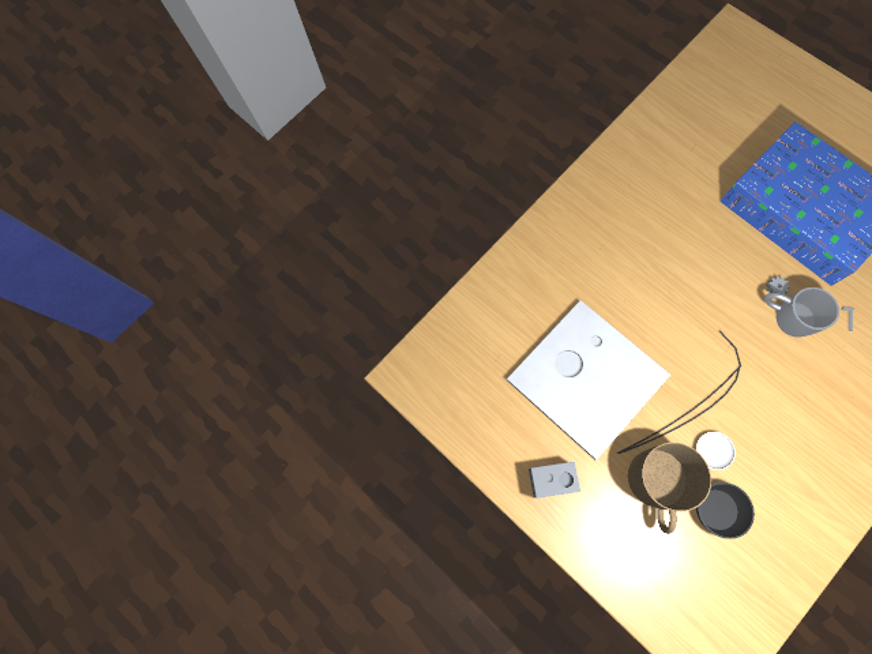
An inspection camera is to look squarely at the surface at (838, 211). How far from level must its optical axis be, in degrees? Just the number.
90
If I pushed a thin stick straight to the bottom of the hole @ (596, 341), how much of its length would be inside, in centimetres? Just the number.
0.6
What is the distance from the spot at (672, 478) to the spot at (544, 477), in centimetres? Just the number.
21.2
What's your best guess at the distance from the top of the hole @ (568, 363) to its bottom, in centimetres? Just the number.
0.8
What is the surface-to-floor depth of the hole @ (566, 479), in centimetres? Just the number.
1.1
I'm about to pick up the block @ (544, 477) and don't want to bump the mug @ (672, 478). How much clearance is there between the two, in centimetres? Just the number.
8.4
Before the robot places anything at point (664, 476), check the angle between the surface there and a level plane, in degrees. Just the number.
0
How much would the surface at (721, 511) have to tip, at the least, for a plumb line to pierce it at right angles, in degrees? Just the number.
0
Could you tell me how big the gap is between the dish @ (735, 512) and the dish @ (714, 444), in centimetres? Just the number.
2.3
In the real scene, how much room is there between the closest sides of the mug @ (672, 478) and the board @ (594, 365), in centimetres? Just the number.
4.3
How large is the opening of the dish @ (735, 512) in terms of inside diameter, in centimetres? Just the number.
7.8
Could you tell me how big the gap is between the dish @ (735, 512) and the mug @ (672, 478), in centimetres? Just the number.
1.2
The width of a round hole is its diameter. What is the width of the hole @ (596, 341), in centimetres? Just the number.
2.0
